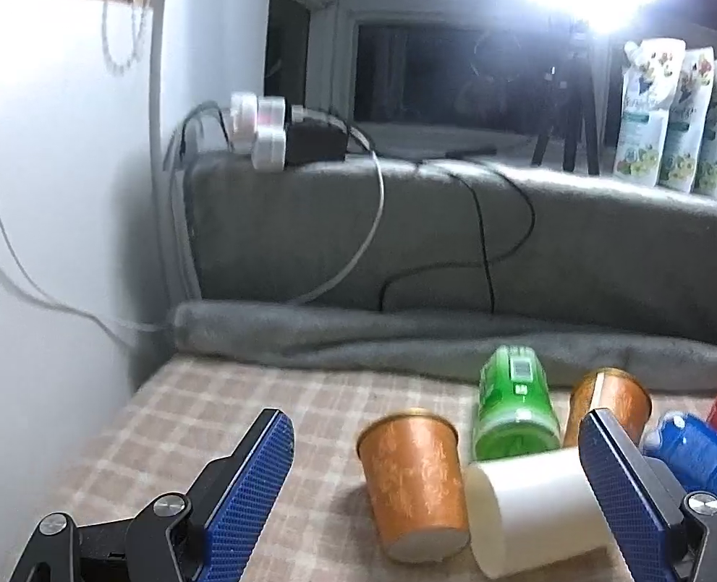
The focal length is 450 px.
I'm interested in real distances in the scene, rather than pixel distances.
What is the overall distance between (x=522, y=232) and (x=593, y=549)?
0.296 m

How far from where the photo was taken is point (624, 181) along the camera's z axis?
415mm

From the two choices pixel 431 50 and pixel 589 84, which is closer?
pixel 589 84

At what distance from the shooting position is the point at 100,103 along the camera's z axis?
0.373 meters

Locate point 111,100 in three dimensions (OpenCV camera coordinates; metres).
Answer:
(-0.268, -0.195, 0.386)

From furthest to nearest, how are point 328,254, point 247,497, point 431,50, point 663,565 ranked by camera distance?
point 431,50 → point 328,254 → point 247,497 → point 663,565

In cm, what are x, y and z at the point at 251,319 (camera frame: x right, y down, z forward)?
(-11.2, 2.9, 45.7)

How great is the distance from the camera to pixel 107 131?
39.3 centimetres

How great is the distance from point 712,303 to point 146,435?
600 mm

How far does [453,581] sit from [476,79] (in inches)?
45.90

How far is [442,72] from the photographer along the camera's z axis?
109.3cm

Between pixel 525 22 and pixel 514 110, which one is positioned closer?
pixel 525 22

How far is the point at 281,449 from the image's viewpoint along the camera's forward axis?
0.371 ft

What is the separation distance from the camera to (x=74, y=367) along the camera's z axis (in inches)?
14.94

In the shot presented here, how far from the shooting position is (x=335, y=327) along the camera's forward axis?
0.451 metres

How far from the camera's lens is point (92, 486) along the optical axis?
0.289m

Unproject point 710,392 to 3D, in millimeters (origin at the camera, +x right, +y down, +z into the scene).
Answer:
(379, 114, 367)

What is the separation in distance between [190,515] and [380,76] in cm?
123.0

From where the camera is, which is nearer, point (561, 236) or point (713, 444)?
point (713, 444)

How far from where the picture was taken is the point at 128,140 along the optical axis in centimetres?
43.1

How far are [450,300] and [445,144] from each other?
799 millimetres

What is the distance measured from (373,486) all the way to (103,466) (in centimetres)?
23.4

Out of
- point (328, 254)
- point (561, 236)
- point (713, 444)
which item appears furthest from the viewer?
point (328, 254)
